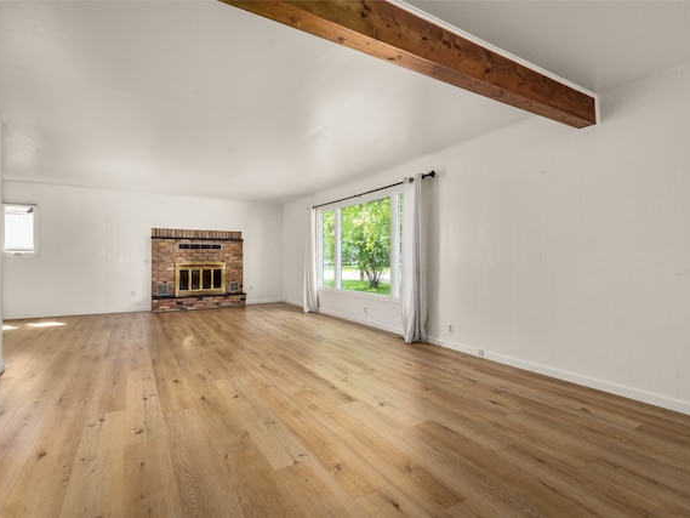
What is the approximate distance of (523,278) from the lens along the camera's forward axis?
3647 millimetres

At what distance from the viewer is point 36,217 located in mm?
6361

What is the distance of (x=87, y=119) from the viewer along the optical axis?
11.2 feet

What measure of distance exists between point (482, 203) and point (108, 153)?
15.9 ft

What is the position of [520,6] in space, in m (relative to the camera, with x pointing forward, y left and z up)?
(1.97, -0.98, 1.41)

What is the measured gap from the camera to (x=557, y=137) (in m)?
3.39

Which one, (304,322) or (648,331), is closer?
(648,331)

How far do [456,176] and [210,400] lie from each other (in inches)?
145

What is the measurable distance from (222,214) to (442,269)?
5.70 metres

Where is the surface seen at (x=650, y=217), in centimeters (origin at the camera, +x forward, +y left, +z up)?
(280, -239, 32)

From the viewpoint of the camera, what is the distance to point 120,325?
5.72 m

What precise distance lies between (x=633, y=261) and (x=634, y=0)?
6.12ft

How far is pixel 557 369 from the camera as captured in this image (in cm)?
336

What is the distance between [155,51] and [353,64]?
1.36 m

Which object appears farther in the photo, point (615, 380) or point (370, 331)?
point (370, 331)

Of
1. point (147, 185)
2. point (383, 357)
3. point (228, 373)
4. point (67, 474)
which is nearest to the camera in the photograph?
point (67, 474)

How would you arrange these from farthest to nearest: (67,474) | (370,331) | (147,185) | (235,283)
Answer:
(235,283) > (147,185) > (370,331) > (67,474)

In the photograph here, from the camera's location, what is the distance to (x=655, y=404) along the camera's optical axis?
9.04ft

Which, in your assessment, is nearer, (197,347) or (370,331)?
(197,347)

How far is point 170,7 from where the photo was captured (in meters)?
1.91

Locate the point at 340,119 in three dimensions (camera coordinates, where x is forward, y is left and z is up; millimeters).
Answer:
(3520, 55, 1411)

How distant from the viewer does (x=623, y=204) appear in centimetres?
294

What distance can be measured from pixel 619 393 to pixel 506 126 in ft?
8.97
